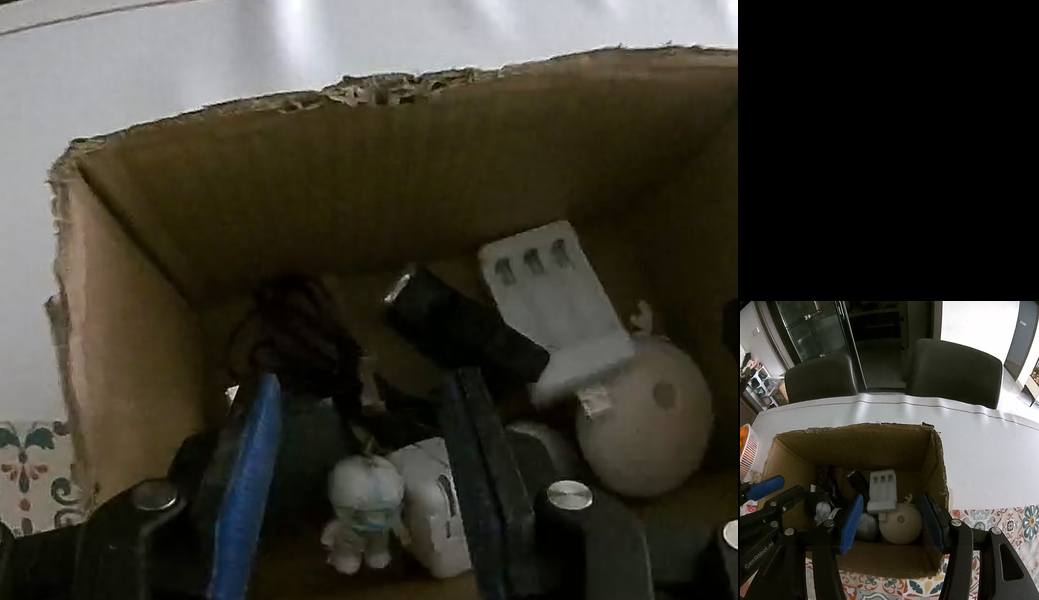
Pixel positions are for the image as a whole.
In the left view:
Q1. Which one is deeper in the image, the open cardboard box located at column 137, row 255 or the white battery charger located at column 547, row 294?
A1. white battery charger

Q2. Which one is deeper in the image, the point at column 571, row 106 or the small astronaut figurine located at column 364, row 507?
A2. small astronaut figurine located at column 364, row 507

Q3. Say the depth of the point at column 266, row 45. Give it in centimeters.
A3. 33

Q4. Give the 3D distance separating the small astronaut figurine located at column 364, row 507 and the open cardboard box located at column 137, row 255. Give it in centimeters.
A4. 12

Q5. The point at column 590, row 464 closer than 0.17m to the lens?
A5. no

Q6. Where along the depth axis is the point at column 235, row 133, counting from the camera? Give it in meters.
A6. 0.14

